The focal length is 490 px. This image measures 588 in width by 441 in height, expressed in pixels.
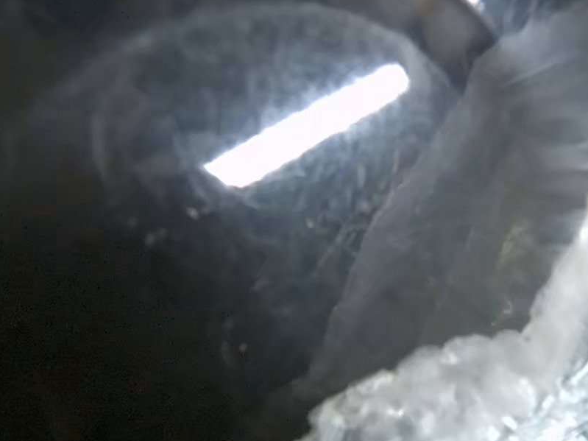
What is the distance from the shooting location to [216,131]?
0.244ft

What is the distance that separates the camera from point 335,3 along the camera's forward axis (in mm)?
71

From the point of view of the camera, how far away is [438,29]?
0.076m

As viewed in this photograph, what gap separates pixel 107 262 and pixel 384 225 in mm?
44

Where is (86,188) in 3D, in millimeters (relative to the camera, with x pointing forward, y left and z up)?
(72, 27, 4)

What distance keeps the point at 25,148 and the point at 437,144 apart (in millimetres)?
59

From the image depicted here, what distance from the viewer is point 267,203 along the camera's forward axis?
0.080 meters

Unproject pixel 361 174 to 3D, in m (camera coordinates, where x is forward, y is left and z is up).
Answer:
(0.083, -0.012, 0.007)

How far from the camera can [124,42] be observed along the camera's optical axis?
0.067m

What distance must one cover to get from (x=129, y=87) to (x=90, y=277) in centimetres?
2.6

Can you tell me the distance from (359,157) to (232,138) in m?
0.021

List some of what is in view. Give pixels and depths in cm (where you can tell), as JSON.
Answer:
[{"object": "wrap", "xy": [443, 408]}, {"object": "plate", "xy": [63, 185], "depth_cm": 7.1}]

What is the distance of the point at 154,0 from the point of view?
0.067m

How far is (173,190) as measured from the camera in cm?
7.6

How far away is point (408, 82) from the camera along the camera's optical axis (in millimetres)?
78
